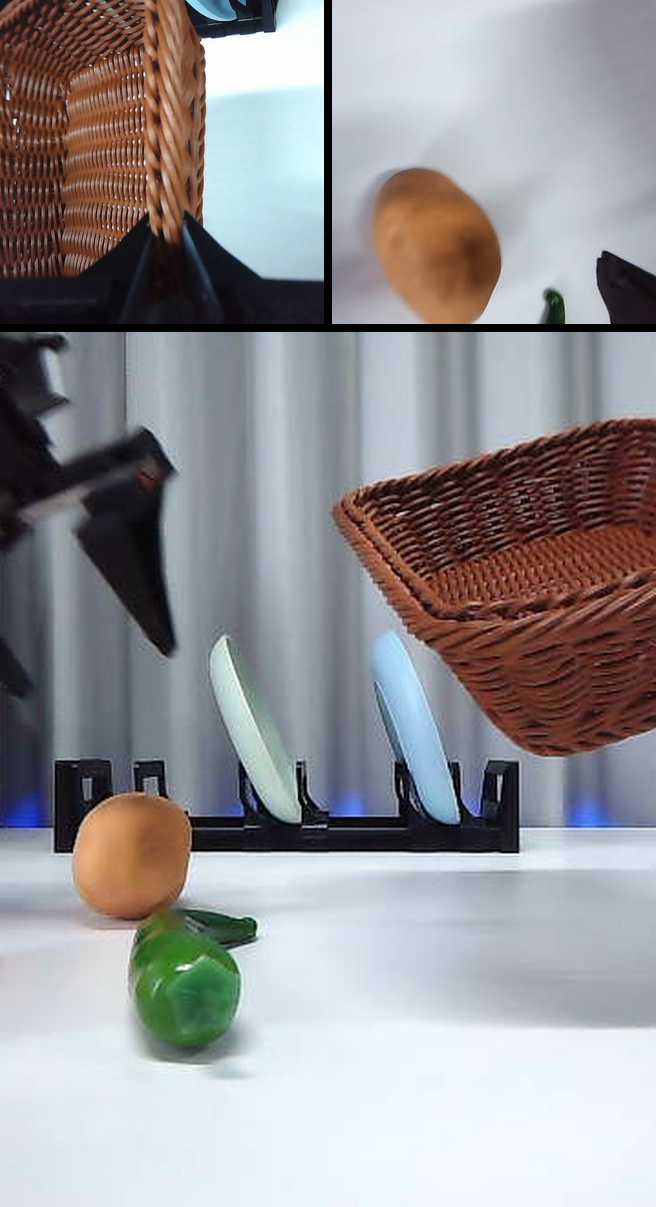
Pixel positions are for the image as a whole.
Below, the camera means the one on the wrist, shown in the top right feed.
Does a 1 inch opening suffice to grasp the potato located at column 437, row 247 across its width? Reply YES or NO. NO.
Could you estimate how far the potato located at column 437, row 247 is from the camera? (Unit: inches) Around 8.0 inches.
